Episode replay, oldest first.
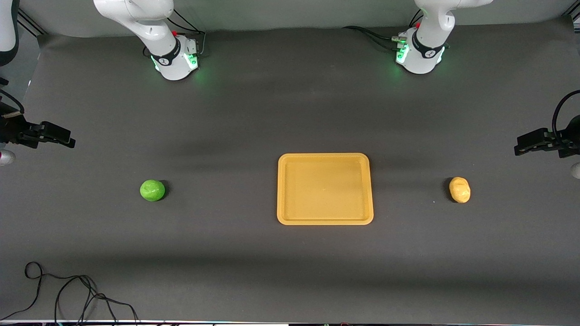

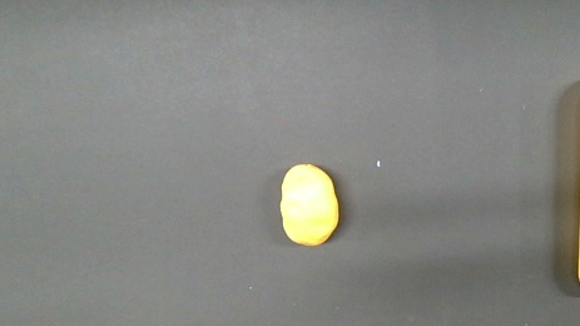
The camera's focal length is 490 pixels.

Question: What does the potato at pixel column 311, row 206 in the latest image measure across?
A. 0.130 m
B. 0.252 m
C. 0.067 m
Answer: C

